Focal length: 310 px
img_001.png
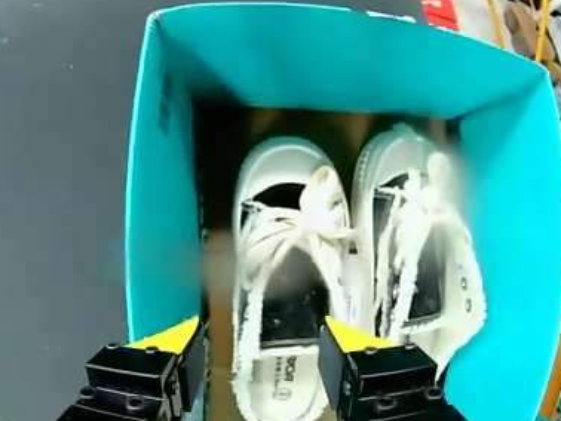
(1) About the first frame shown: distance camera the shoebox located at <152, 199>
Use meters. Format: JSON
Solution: {"answer_m": 0.153}
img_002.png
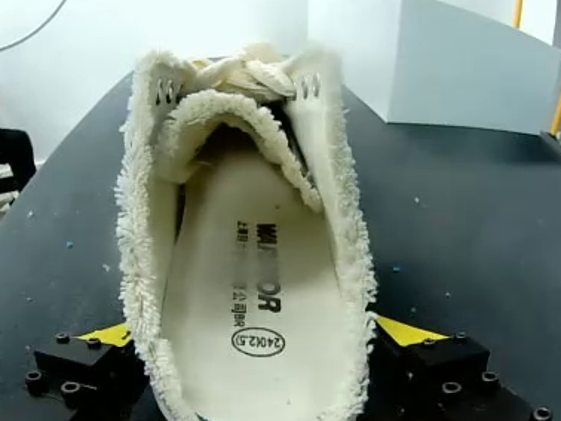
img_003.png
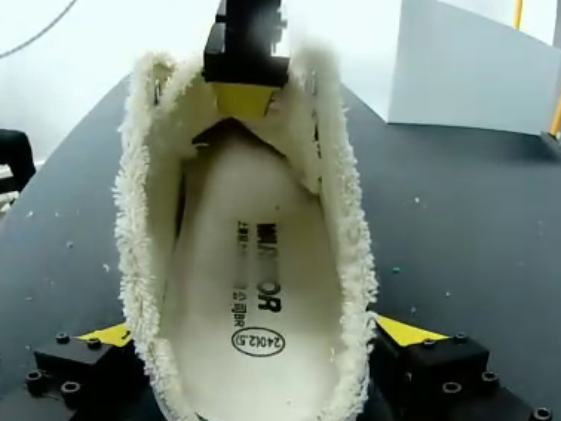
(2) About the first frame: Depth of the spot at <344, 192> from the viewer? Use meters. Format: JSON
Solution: {"answer_m": 0.290}
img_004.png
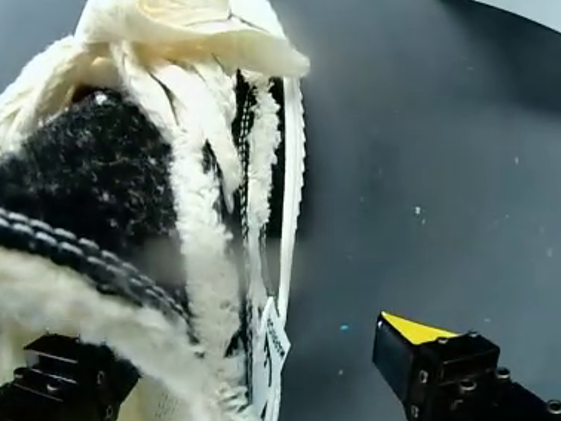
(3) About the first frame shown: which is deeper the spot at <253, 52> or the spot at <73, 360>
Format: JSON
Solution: {"answer": "spot at <73, 360>"}
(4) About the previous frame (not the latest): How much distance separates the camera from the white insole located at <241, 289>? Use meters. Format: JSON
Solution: {"answer_m": 0.113}
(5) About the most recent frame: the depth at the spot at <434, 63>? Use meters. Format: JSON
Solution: {"answer_m": 0.146}
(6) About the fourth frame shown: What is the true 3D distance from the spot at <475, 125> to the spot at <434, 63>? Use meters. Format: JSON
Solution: {"answer_m": 0.042}
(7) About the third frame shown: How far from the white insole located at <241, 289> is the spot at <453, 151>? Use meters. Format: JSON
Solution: {"answer_m": 0.255}
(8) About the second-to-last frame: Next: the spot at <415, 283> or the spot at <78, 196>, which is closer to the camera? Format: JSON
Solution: {"answer": "spot at <415, 283>"}
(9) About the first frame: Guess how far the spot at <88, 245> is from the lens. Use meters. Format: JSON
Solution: {"answer_m": 0.269}
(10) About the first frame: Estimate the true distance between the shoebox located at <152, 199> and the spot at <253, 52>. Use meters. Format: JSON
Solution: {"answer_m": 0.113}
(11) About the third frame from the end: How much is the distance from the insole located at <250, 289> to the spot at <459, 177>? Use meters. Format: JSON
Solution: {"answer_m": 0.211}
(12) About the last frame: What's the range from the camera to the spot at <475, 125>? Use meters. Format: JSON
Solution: {"answer_m": 0.148}
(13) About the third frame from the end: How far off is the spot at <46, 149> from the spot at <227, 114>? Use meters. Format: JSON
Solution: {"answer_m": 1.928}
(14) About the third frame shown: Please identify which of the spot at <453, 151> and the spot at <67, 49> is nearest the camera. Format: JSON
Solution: {"answer": "spot at <453, 151>"}
